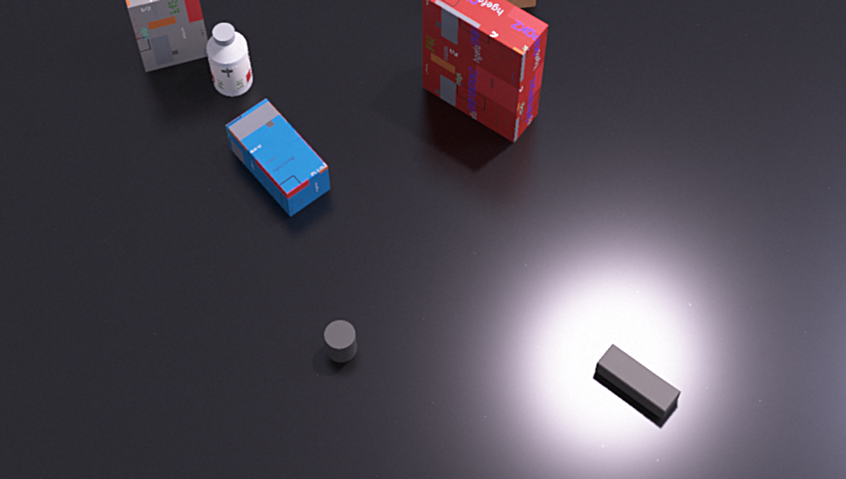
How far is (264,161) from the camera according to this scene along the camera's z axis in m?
2.085

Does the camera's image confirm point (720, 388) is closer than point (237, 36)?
Yes

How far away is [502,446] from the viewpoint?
6.447 feet

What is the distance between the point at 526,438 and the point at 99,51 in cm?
84.7

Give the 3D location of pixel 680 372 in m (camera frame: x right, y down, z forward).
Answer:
(0.336, 0.174, 2.012)

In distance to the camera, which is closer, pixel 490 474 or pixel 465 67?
pixel 490 474

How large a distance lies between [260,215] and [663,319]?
56.5 cm

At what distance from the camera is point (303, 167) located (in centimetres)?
208.1

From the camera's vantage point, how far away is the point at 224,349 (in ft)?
6.651

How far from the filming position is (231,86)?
2.187 meters

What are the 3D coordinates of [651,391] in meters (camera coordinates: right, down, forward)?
(0.292, 0.194, 1.970)

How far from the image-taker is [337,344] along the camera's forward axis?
6.500 feet

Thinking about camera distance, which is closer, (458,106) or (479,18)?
(479,18)

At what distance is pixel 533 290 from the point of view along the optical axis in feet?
6.779

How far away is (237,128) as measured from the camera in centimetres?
211.0

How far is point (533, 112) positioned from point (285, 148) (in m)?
0.354

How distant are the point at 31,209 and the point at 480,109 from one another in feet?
2.086
